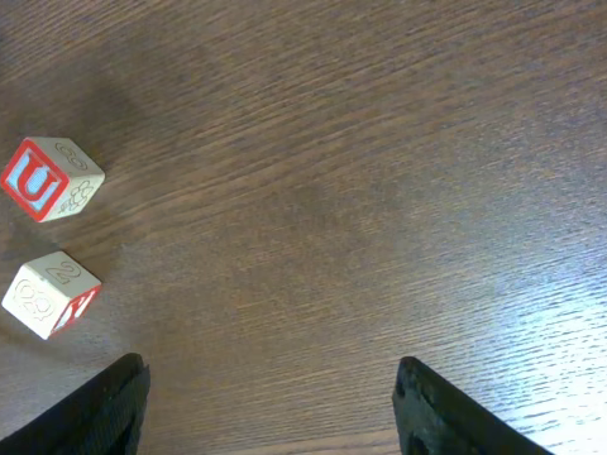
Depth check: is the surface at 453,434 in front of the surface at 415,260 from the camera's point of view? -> yes
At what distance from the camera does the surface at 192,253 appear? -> 21.9 cm
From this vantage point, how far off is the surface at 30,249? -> 22.9 cm
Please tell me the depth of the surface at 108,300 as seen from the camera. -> 22.9 cm
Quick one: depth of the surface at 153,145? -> 21.0 cm
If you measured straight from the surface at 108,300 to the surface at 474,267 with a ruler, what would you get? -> 19.9 cm
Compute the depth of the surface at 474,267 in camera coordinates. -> 20.6 cm
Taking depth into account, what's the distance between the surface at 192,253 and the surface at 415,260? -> 11.5 cm
